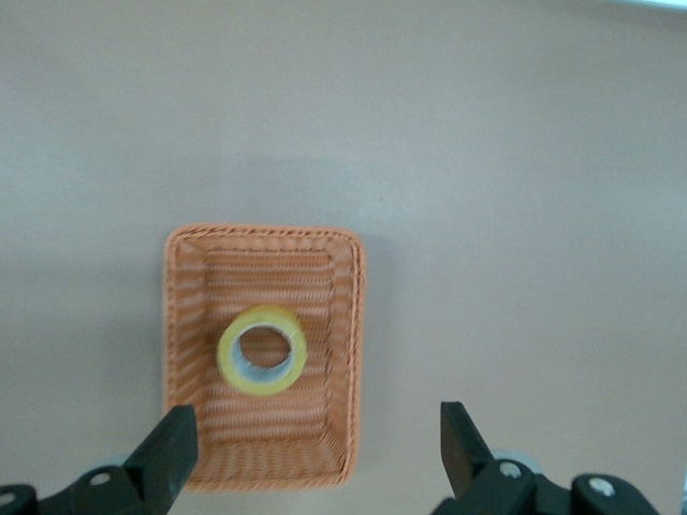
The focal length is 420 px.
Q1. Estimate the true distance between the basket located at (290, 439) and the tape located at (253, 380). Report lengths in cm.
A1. 12.0 centimetres

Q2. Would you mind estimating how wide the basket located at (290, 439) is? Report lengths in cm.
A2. 24.5 centimetres

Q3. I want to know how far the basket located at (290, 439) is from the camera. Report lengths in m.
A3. 0.593 metres

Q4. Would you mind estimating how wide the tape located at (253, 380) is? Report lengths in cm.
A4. 11.1 centimetres

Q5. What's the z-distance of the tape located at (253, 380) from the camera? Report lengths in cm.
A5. 54.1 centimetres

